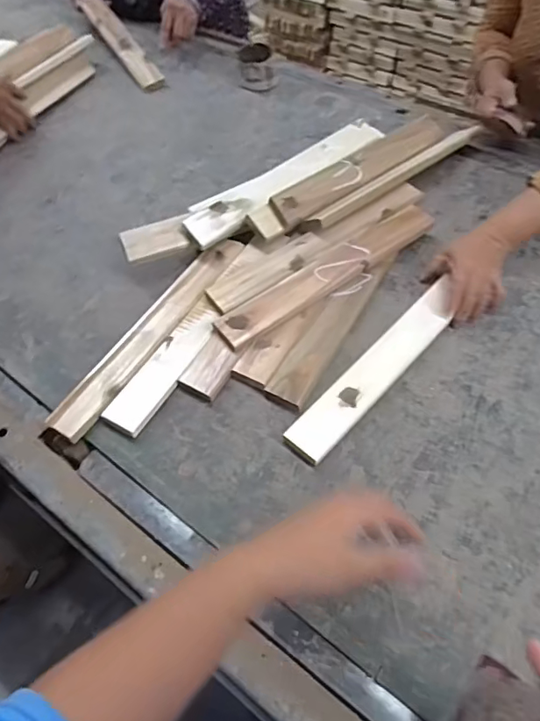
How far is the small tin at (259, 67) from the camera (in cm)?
105.6
